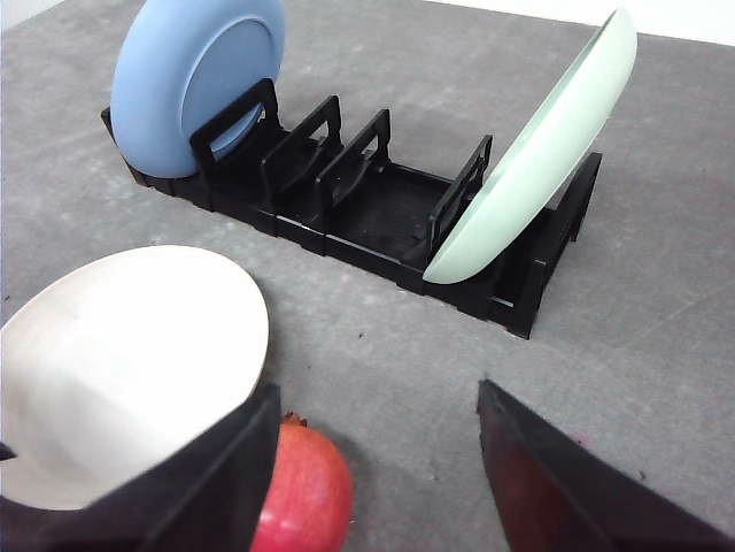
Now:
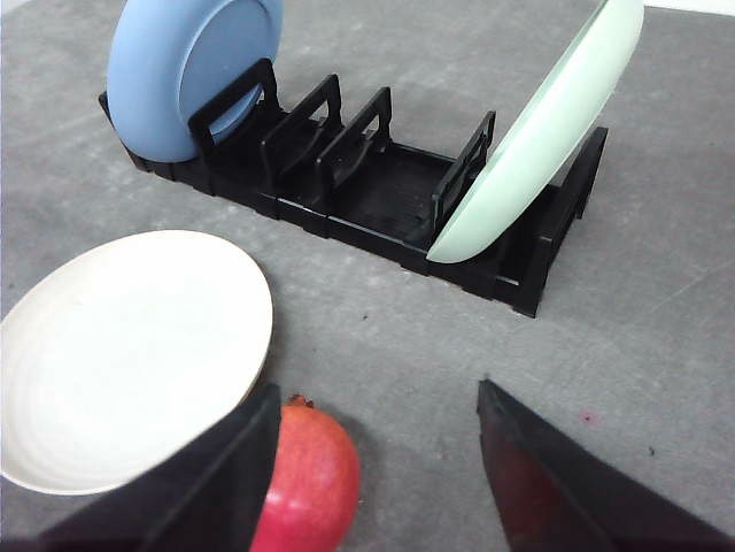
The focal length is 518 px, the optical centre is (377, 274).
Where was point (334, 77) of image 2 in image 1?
[335, 98]
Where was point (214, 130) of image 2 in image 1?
[214, 147]
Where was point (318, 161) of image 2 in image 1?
[318, 180]
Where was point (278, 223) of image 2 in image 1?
[276, 240]
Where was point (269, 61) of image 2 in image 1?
[271, 81]
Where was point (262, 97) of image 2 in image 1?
[263, 115]
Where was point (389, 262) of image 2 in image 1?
[386, 281]
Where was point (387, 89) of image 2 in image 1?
[386, 110]
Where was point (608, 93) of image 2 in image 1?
[601, 123]
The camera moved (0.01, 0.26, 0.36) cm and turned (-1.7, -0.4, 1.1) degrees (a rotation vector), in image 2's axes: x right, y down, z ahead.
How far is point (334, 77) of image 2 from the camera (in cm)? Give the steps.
Match in image 1: (335, 98)
Lens distortion: small
Corrected for the turn = (335, 98) rotated by (1.7, 0.4, -1.1) degrees = (335, 82)
Parallax in y = 82 - 77 = 5 px, too small to triangulate
Depth by eye ~ 45.0 cm
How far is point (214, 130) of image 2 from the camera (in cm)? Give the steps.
Match in image 1: (214, 147)
Lens distortion: small
Corrected for the turn = (214, 147) rotated by (1.7, 0.4, -1.1) degrees = (214, 134)
Parallax in y = 134 - 130 = 4 px, too small to triangulate
Depth by eye ~ 45.7 cm
